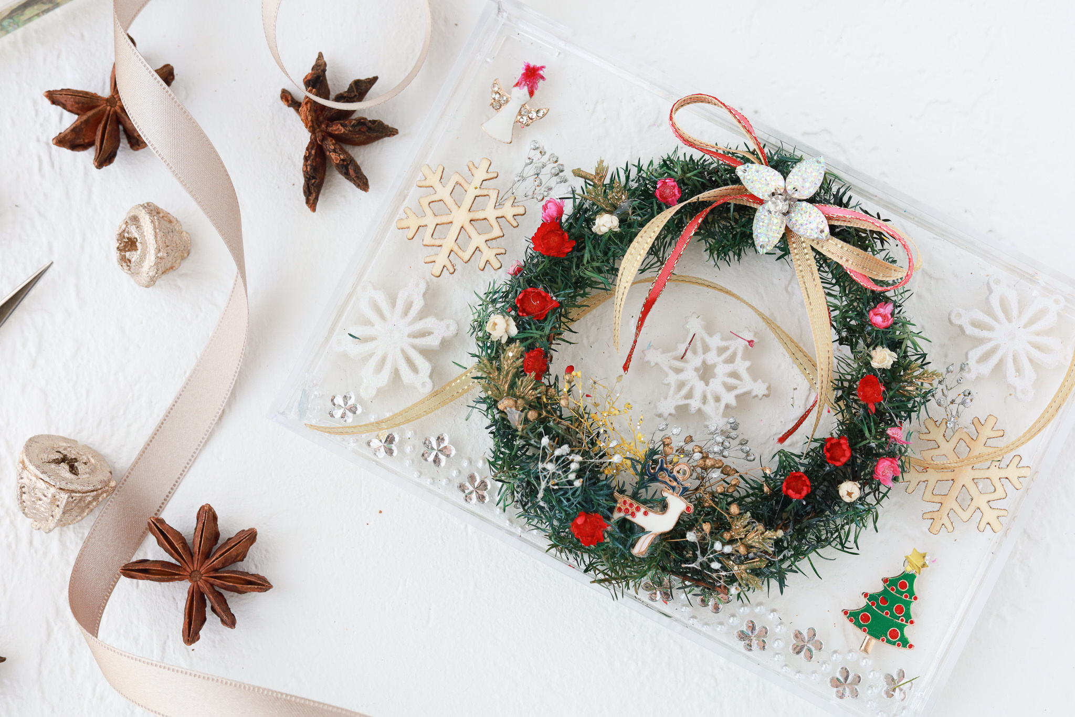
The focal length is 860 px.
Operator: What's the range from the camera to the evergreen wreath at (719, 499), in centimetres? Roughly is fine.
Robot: 16 centimetres.
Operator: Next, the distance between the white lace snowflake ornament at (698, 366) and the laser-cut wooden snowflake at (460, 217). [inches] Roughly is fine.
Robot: 2 inches.
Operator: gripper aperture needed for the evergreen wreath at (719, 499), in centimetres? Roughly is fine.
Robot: 8 centimetres.
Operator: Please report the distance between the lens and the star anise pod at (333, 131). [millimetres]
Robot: 174 millimetres.
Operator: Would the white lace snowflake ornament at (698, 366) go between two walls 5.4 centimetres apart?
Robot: Yes.
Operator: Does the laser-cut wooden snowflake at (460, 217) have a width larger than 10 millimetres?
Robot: Yes.
